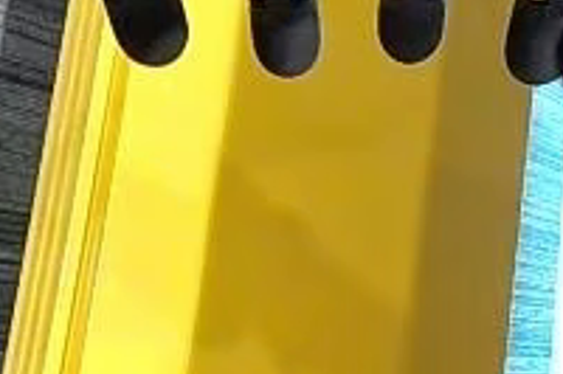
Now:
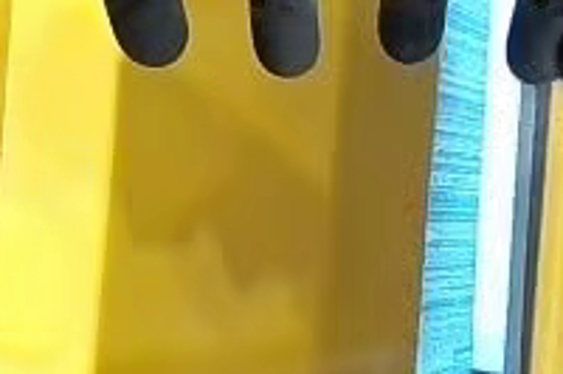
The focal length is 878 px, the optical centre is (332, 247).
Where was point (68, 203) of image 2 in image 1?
[155, 340]
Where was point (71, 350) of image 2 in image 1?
out of view
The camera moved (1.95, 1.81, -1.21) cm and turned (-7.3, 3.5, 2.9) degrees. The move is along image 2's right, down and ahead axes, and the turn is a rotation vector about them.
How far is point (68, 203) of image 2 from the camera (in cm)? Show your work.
Match in image 1: (155, 340)
Lens distortion: small
Without the rotation = (155, 340) rotated by (7.3, -3.5, -2.9) degrees = (102, 239)
Parallax in y = 239 − 203 = 36 px
Pixels from centre = 239 − 247 = -8 px
Depth = (focal length × move down − pixels from centre × move ahead) / parallax = (878 × 1.81 − (-8) × (-1.21)) / 36 = (1589.18 − 9.68) / 36 = 1579.5 / 36 = 43.9 cm
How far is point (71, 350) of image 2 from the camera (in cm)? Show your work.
Match in image 1: out of view, so can't triangulate
Depth ≈ 44.4 cm
